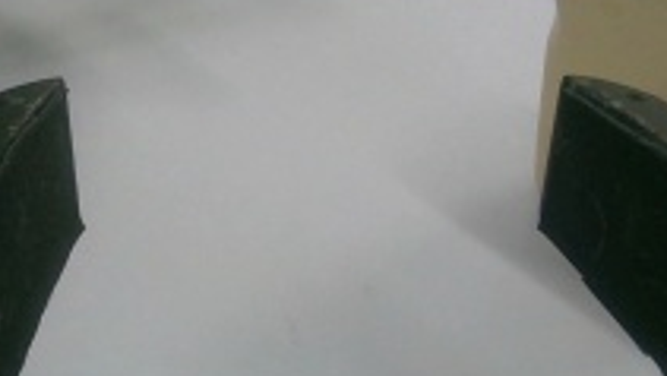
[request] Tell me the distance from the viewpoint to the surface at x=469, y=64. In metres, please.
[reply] approximately 0.389 m
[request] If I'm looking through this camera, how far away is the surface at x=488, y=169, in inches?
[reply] approximately 12.6 in
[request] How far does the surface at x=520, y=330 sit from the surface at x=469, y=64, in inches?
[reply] approximately 7.1 in
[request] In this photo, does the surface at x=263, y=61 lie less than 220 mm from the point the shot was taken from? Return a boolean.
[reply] false
